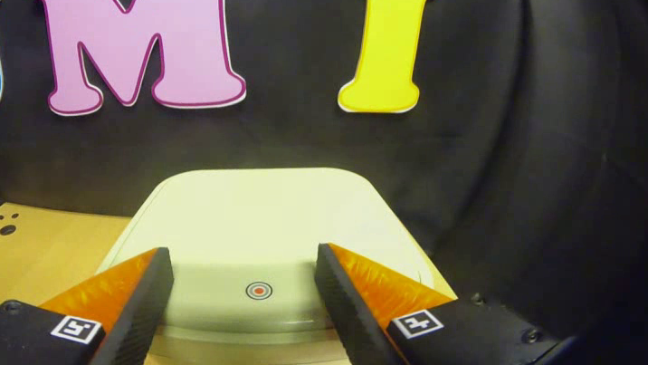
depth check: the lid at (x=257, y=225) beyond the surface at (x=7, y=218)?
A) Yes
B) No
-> B
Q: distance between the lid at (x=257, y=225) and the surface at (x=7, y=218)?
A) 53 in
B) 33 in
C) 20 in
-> B
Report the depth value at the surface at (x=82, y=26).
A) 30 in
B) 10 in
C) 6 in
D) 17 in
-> B
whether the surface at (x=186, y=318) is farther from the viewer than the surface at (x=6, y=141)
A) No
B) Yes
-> A
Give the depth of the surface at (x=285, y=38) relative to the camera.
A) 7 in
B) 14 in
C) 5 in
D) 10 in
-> B
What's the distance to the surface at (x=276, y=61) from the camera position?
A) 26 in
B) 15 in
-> B
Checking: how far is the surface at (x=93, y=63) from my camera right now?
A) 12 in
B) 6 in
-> A
